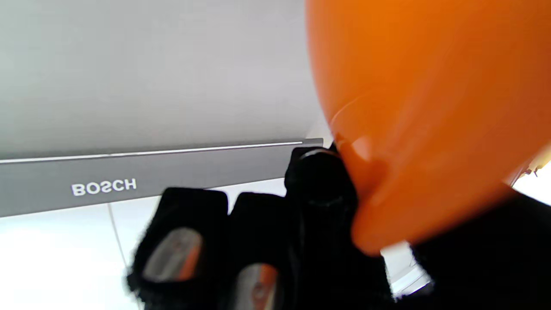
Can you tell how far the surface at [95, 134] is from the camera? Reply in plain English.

Depth: 0.221 meters.

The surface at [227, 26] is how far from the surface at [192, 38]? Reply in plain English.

About 0.036 meters, straight-line.

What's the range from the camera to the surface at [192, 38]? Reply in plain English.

Depth: 0.226 meters.

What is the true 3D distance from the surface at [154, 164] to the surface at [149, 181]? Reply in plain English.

My estimate is 0.019 meters.

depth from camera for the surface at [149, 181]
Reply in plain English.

It's 0.240 meters away.

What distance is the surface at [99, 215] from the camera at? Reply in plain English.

The surface at [99, 215] sits about 0.230 meters away.

